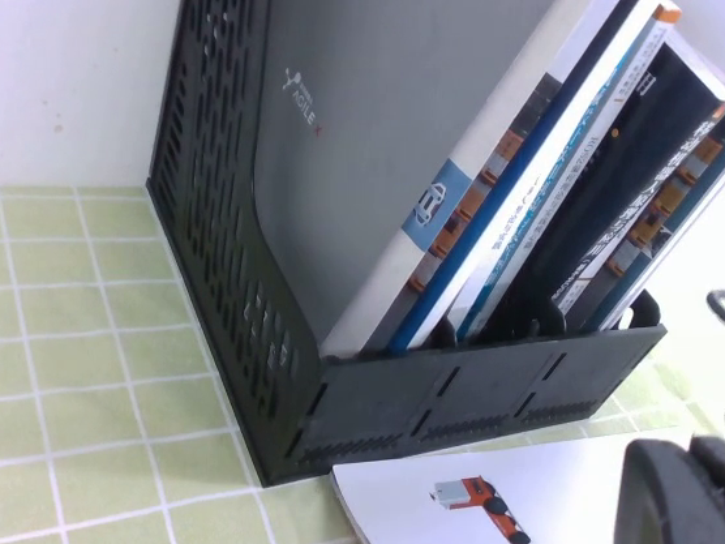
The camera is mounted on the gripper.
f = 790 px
Find the distance between point [140, 61] and the camera. Tell me briefly. Answer: The distance between the lens and point [140, 61] is 54.3cm.
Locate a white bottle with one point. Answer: I'd need a view that shows the white bottle, and this one doesn't.
Give a pixel on the book holder, and its distance along the optical axis in cm. Answer: [485, 390], 45.7cm
